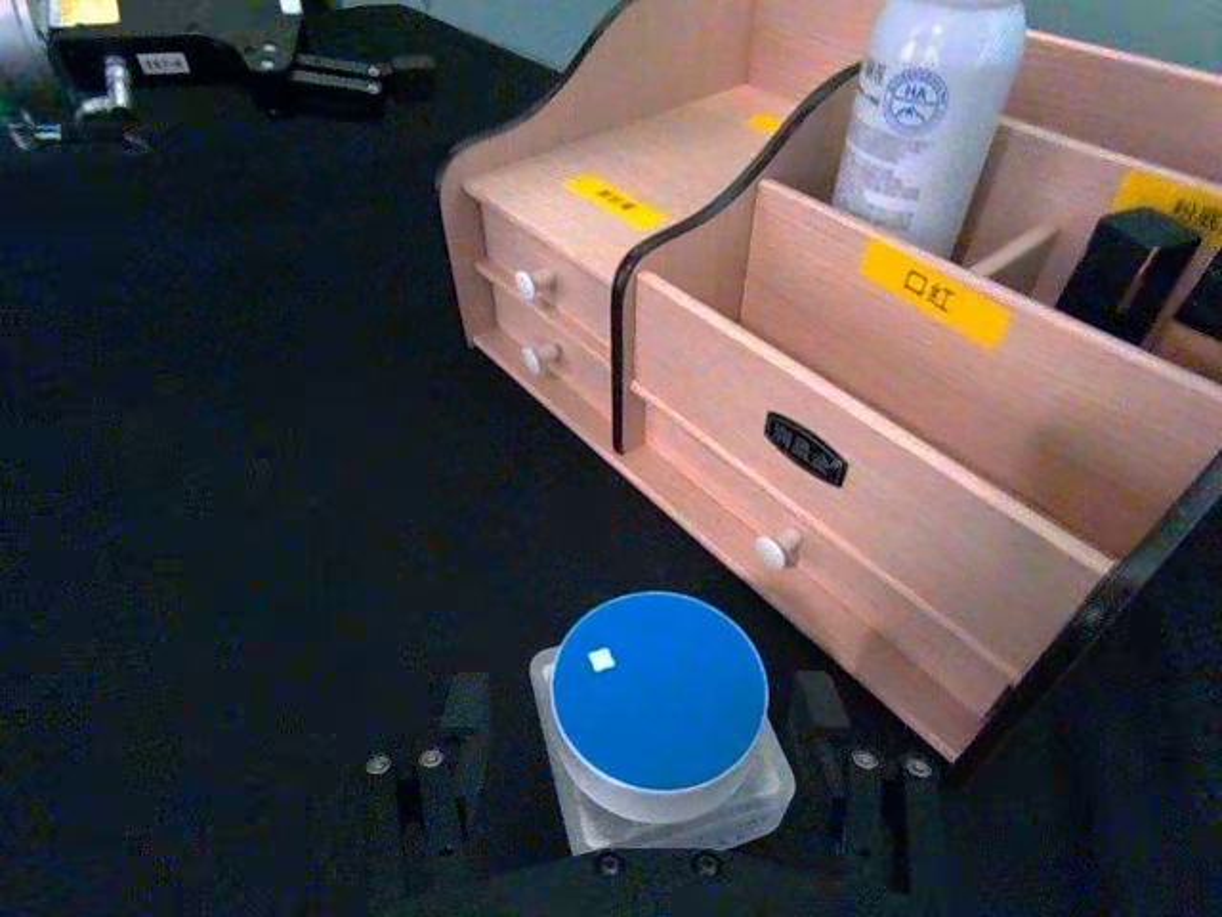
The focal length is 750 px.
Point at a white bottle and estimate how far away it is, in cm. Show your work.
Location: (925, 115)
Edge pixels: (858, 85), (994, 134)
Size in pixels = sqrt((994 - 858)^2 + (134 - 85)^2) = 145 px
True size: about 4.4 cm
Distance from the camera = focal length * true size / size in pixels = 750 * 4.4 / 145 = 22.8 cm
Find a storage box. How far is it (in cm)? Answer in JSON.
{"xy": [917, 480], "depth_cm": 19.3}
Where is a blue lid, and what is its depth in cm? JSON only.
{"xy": [659, 700], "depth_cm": 18.7}
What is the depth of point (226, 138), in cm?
54.1
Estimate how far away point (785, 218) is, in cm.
26.2
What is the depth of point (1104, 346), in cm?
19.5
